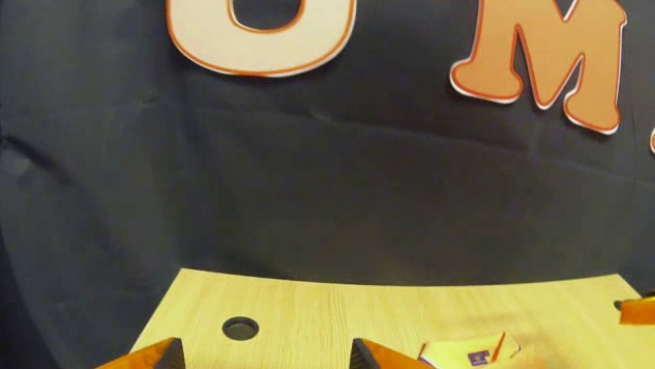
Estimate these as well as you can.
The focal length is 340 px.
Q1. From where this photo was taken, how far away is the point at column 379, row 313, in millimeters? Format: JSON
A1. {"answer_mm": 539}

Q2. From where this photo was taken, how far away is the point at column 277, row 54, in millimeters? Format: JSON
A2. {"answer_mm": 434}

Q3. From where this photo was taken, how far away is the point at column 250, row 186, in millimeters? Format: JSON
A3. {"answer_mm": 518}

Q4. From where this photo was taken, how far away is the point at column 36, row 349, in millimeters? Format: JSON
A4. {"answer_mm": 396}

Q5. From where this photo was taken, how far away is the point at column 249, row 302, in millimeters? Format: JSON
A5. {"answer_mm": 533}

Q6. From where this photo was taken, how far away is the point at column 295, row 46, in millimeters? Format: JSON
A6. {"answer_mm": 428}

